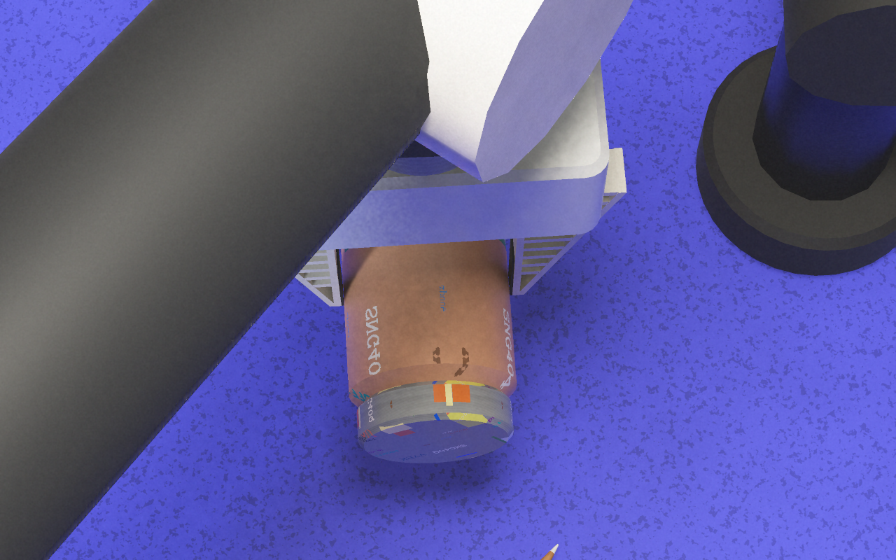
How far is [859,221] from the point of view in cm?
104.5

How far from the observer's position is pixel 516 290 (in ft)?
3.007

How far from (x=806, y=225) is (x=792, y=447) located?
96 millimetres

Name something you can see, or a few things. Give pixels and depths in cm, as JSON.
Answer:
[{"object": "jar", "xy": [430, 349], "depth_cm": 88.2}]

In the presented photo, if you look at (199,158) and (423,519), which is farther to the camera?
(423,519)

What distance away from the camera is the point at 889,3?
869mm

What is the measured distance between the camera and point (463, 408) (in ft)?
2.883

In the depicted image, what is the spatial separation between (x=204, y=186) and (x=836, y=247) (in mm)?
520

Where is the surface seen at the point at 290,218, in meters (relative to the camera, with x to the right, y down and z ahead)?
(-0.039, -0.015, 0.591)

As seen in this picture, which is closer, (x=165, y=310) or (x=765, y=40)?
(x=165, y=310)

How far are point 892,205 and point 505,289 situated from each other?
0.724 ft

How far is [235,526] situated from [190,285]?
0.463 meters

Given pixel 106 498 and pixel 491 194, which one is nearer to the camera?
pixel 491 194

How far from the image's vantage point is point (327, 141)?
1.960ft

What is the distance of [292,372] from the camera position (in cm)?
105.0

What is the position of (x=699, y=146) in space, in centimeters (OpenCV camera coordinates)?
(11.2, -5.9, 107.8)

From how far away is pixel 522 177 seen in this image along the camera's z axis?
0.763 meters

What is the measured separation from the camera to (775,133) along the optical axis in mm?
1022
